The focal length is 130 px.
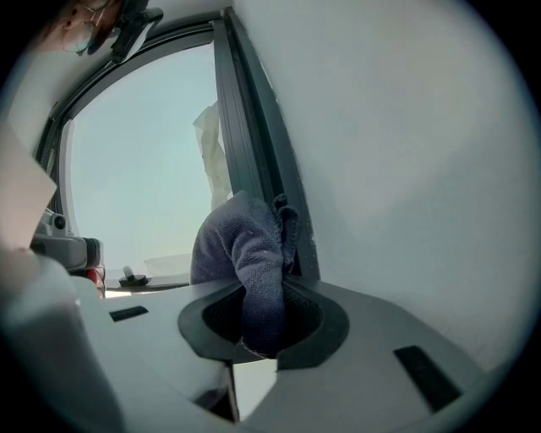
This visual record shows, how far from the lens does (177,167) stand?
26.9cm

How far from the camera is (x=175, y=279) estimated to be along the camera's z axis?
0.267 m

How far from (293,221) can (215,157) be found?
208 mm

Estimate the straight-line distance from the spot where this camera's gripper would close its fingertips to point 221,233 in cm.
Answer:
4.9

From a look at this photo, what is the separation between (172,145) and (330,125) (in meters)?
0.362

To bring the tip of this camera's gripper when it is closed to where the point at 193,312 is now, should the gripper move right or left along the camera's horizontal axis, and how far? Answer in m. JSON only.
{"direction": "left", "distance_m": 0.031}

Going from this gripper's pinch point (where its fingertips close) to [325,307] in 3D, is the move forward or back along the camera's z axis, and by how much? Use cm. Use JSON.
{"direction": "back", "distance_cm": 5.1}

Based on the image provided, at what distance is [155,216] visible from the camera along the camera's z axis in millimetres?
266

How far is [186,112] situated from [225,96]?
0.165 meters

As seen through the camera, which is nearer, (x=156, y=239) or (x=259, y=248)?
(x=259, y=248)

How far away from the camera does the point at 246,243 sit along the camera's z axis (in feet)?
0.315

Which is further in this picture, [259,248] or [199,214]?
[199,214]

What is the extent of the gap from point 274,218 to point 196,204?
252 millimetres

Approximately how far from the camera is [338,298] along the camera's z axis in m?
0.060

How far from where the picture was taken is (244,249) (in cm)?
9.4

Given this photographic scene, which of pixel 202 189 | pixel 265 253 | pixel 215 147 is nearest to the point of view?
pixel 265 253

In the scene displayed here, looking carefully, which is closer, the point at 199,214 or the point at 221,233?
the point at 221,233

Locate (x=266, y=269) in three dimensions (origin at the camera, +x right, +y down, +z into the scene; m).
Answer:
(-0.002, 0.039, 0.084)

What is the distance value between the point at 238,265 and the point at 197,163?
288mm

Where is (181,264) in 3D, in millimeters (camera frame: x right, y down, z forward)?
(-233, 136, 284)

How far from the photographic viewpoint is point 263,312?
0.076m

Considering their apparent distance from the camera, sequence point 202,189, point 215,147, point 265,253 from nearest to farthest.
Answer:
point 265,253, point 215,147, point 202,189

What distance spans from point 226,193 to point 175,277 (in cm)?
27.7

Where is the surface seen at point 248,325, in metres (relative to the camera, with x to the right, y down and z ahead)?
(-0.016, 0.084, 0.077)

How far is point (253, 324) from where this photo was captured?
0.249 ft

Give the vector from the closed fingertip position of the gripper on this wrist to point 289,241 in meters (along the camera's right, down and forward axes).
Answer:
(0.024, -0.028, 0.002)

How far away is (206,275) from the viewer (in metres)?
0.106
